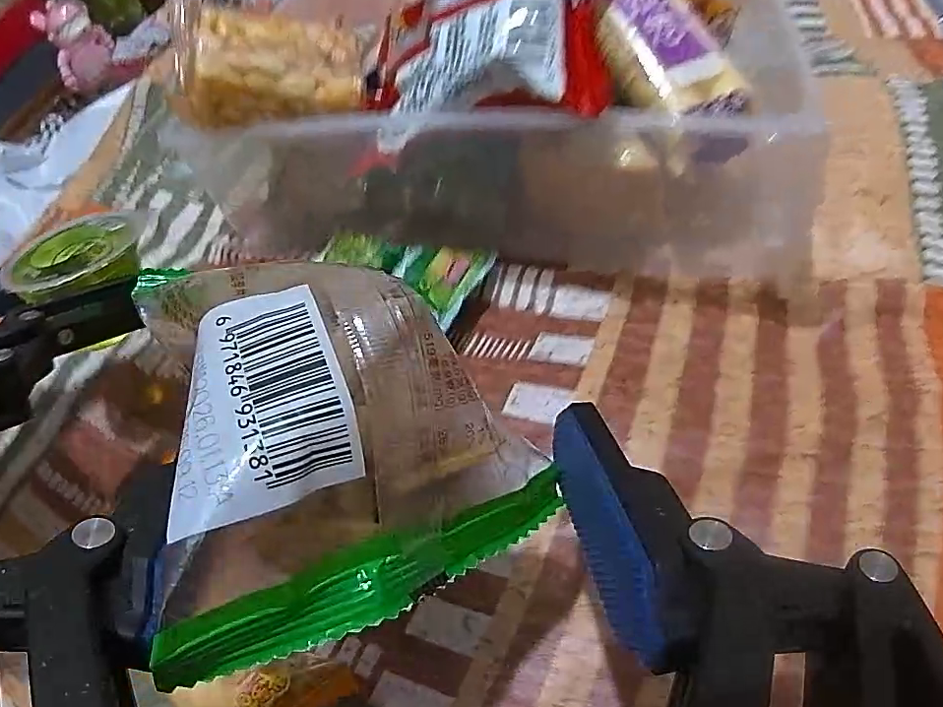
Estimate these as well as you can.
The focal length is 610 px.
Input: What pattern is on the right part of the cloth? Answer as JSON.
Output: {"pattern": "stripes"}
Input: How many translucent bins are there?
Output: Just one
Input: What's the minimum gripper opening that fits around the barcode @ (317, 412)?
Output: 13 mm
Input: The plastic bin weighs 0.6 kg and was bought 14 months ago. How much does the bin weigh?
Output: 0.6 kg
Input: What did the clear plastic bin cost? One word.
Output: Unknown
